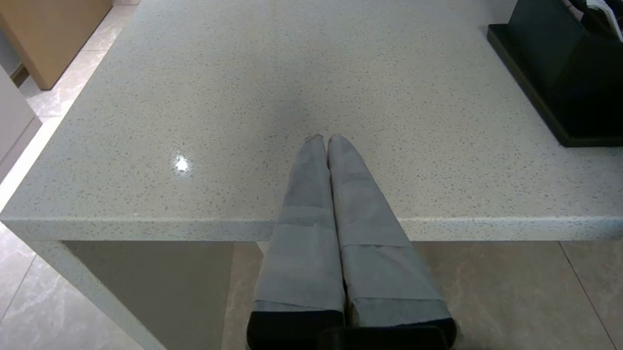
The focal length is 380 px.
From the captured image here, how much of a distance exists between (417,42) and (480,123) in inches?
7.29

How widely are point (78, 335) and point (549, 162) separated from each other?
1.330 m

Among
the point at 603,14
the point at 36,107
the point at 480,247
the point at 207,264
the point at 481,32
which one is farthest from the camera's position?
the point at 36,107

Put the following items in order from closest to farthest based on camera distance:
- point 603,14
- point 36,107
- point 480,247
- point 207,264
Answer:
point 603,14 < point 207,264 < point 480,247 < point 36,107

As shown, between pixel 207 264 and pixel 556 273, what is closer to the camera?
pixel 207 264

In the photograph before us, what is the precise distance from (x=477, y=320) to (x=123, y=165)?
3.662 feet

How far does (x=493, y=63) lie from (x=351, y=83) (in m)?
0.202

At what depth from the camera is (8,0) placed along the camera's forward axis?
168.0 cm

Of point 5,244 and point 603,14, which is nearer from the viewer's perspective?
point 603,14

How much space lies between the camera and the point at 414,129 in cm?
43.7

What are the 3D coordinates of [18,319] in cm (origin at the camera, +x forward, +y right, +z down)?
(116.5, -95.3, 47.2)

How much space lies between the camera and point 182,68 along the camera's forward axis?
518 mm

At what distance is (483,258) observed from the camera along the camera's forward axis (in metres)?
1.270

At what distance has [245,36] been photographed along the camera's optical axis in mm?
577

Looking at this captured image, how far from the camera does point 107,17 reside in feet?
8.385

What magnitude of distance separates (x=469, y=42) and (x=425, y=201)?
1.035 ft

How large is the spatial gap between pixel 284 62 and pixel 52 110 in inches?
76.71

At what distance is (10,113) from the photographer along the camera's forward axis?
5.271 feet

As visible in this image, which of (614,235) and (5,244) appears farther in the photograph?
(5,244)

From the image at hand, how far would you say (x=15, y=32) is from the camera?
1731mm

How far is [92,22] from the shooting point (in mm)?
2437

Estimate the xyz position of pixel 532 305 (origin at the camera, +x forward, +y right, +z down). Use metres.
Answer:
(1.177, 0.667, 0.395)

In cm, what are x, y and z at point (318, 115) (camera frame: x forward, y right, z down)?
(45.3, 0.7, -7.3)
